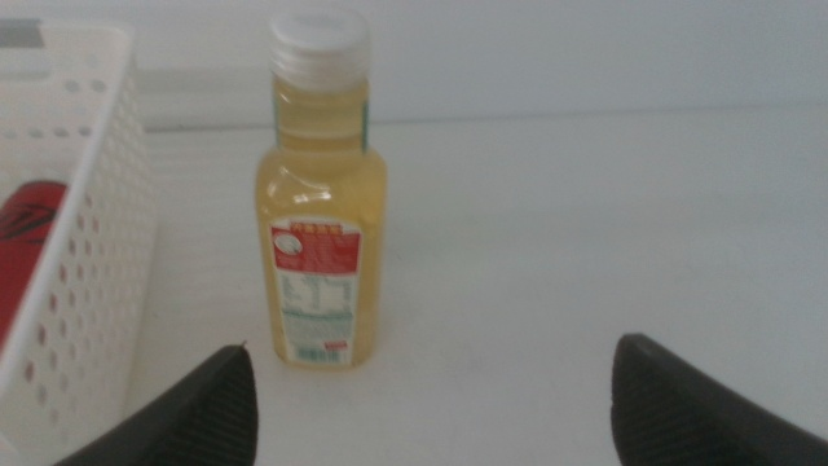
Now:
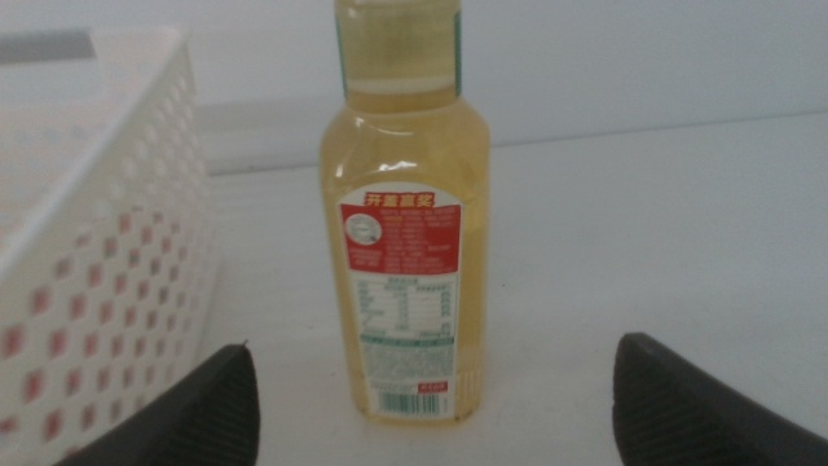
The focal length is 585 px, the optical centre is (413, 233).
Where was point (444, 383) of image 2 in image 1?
[344, 342]
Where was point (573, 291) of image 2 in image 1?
[453, 263]
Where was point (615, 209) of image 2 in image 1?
[496, 189]
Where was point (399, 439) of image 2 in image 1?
[309, 379]
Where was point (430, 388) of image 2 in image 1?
[333, 345]
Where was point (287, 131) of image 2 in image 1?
[216, 96]
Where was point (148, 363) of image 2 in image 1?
[107, 325]
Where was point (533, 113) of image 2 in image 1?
[438, 95]
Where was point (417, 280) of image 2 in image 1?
[326, 278]
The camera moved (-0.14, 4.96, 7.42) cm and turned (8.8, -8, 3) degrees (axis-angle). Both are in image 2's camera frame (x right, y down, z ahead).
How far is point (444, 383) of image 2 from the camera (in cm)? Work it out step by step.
In image 1: (344, 342)
Lens distortion: small
Without the rotation = (344, 342) rotated by (-8.8, 8, -3) degrees = (433, 439)
Shift in y = 439 - 383 = 56 px
Pixels from centre = 439 - 233 = 206 px
Depth = (focal length × move down - pixels from centre × move ahead) / shift = (585 × 4.96 - 206 × 7.42) / 56 = (2901.6 - 1528.52) / 56 = 1373.08 / 56 = 24.5 cm
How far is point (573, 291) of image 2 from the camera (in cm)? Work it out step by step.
In image 1: (453, 263)
Lens distortion: small
Without the rotation = (453, 263) rotated by (-8.8, 8, -3) degrees = (542, 352)
Shift in y = 352 - 291 = 61 px
Pixels from centre = 352 - 233 = 119 px
Depth = (focal length × move down - pixels from centre × move ahead) / shift = (585 × 4.96 - 119 × 7.42) / 61 = (2901.6 - 882.98) / 61 = 2018.62 / 61 = 33.1 cm
